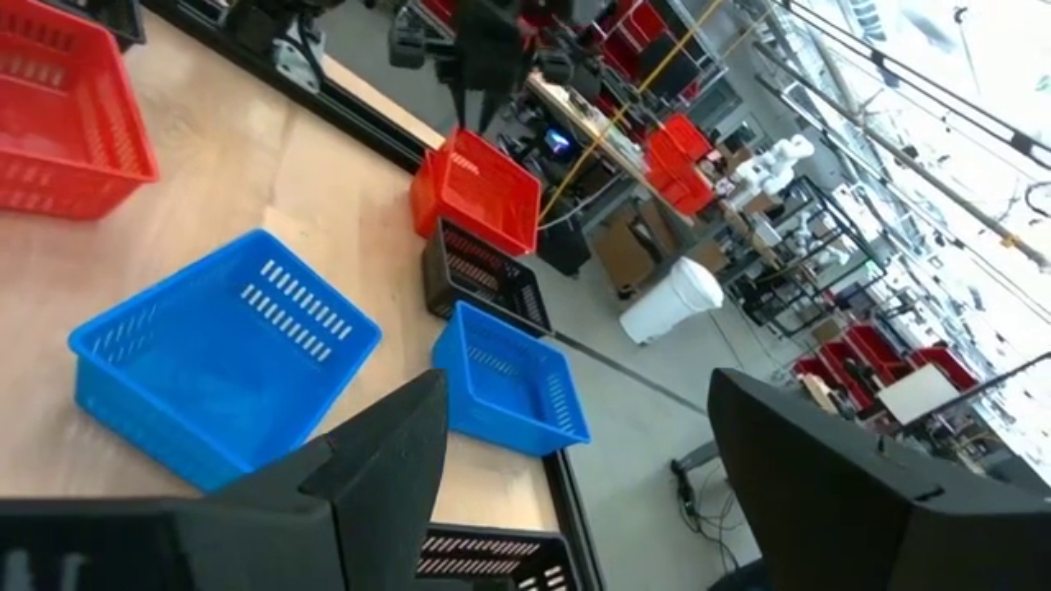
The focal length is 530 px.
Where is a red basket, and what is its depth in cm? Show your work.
Position in the image: (472, 189)
Endpoints: (414, 177), (538, 202)
Apparent size = √((538 − 414)² + (202 − 177)²) = 126 px
True size ≈ 17.2 cm
Depth = focal length × true size / apparent size = 530 × 17.2 / 126 = 72.3 cm
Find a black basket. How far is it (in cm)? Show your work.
Position in the image: (472, 273)
Endpoints: (422, 257), (550, 328)
Apparent size = √((550 − 422)² + (328 − 257)²) = 146 px
True size ≈ 16.2 cm
Depth = focal length × true size / apparent size = 530 × 16.2 / 146 = 58.8 cm
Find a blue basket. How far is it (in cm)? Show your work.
Position in the image: (220, 361)
Endpoints: (138, 445), (298, 258)
Apparent size = √((298 − 138)² + (445 − 258)²) = 246 px
True size ≈ 14.8 cm
Depth = focal length × true size / apparent size = 530 × 14.8 / 246 = 31.9 cm
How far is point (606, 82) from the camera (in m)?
3.687
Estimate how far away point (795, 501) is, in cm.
7.7
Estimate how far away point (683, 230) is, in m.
3.441
